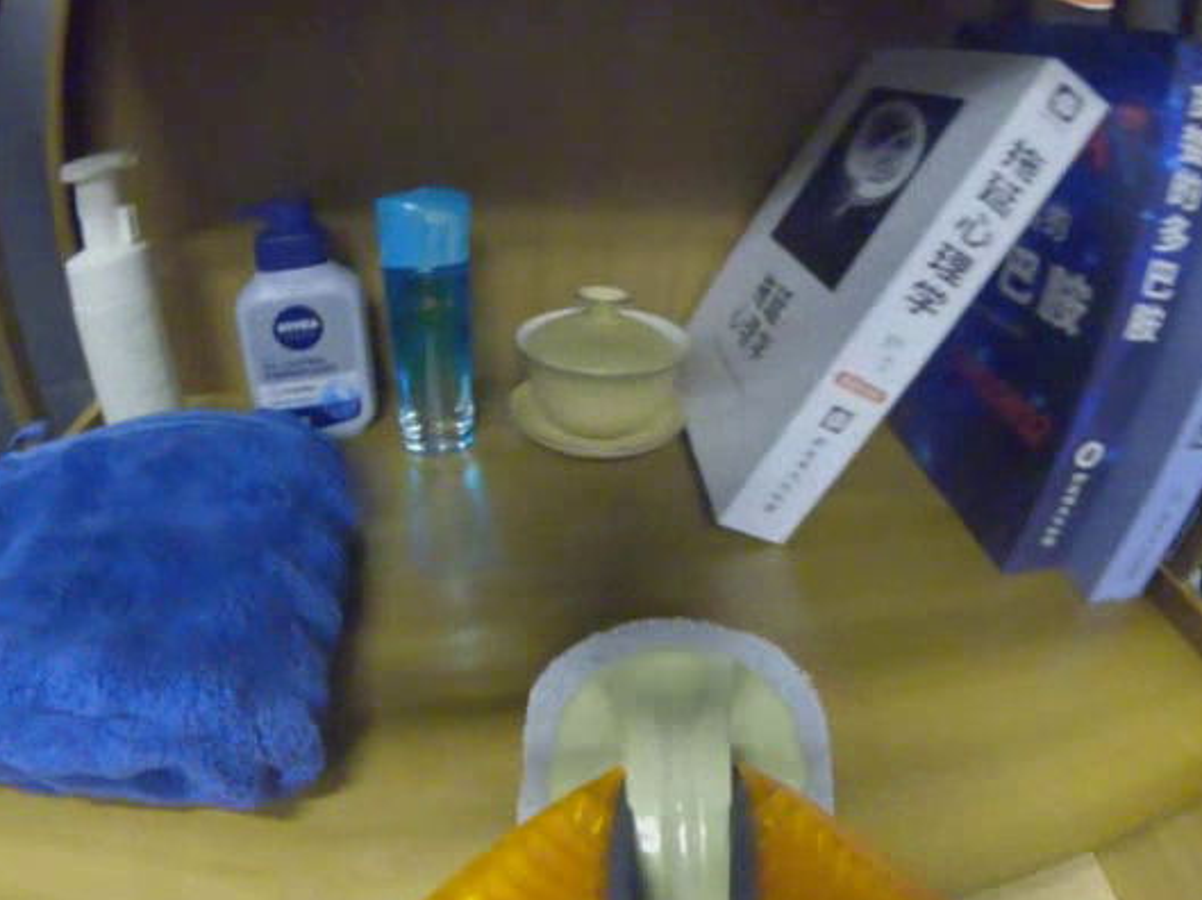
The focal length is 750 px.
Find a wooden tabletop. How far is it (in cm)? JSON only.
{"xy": [994, 678], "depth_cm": 25.6}
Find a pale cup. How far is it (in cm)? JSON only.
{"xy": [601, 362], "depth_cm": 31.3}
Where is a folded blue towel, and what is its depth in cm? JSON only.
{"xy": [114, 598], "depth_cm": 16.6}
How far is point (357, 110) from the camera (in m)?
0.300
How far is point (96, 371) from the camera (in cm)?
26.7
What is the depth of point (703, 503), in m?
0.334
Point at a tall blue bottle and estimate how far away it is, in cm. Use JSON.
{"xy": [430, 319], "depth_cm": 30.3}
